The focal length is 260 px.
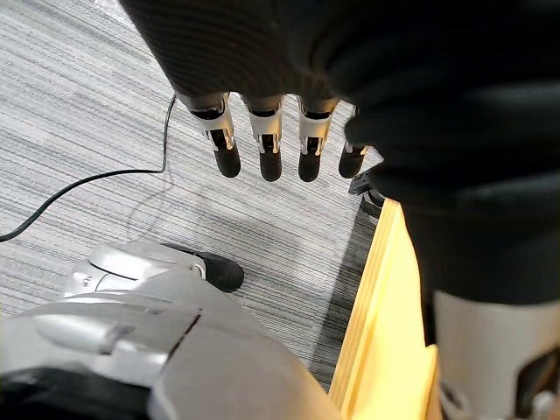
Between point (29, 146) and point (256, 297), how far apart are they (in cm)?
51.8

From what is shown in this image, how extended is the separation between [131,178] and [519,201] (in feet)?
1.993

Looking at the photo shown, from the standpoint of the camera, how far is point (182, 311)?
110mm

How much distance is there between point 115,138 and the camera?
1.742 ft

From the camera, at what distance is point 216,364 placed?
0.261 ft

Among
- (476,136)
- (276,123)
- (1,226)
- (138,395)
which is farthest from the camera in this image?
(1,226)

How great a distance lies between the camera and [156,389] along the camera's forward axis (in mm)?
66

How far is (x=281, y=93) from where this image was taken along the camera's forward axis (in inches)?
3.36

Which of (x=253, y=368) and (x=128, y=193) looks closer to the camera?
(x=253, y=368)

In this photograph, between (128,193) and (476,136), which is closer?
(476,136)

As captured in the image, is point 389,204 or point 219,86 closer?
point 219,86

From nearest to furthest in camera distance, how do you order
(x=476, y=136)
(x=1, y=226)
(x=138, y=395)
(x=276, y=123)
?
(x=476, y=136) < (x=138, y=395) < (x=276, y=123) < (x=1, y=226)

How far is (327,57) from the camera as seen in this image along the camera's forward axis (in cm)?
5.4

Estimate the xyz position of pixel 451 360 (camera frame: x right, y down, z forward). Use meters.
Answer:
(0.043, 0.038, 0.068)

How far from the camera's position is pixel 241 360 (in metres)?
0.085

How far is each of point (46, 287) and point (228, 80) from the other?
581mm

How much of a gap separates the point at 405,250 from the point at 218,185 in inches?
16.11

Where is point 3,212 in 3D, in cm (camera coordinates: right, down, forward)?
(-49.2, -0.7, 45.5)

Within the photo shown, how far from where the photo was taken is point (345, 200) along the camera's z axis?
69.9cm

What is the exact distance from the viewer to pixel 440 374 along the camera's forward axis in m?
0.075

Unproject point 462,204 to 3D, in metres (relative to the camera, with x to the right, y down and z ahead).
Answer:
(0.032, -0.002, 0.048)

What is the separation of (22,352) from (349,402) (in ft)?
1.511

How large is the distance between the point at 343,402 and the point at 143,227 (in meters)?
0.478
